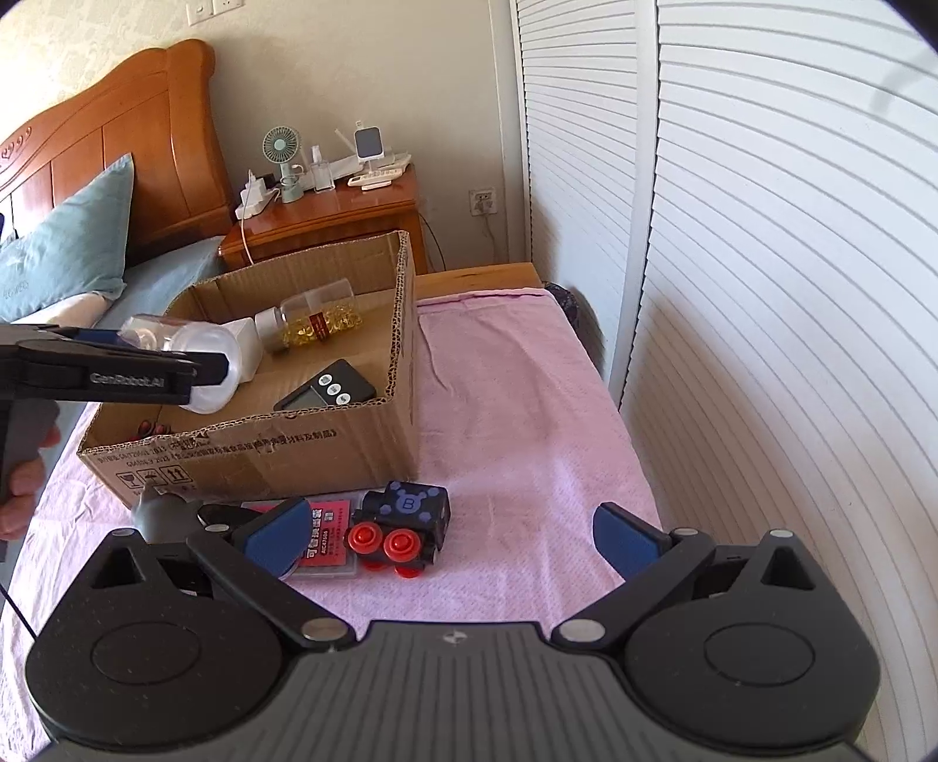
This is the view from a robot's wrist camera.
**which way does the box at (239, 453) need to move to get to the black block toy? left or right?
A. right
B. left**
A.

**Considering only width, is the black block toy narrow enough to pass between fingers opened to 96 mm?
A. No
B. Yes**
B.

